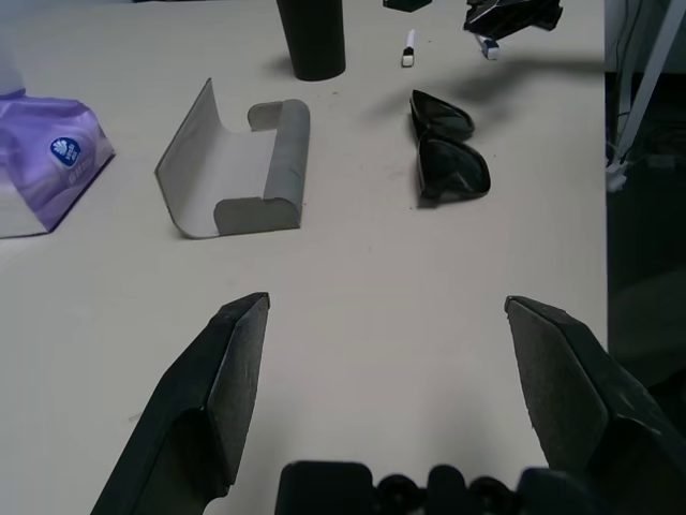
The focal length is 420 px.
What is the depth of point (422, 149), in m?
0.293
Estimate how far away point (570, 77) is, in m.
0.393
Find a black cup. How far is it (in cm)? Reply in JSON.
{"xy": [313, 21], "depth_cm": 42.5}
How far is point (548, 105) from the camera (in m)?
0.360
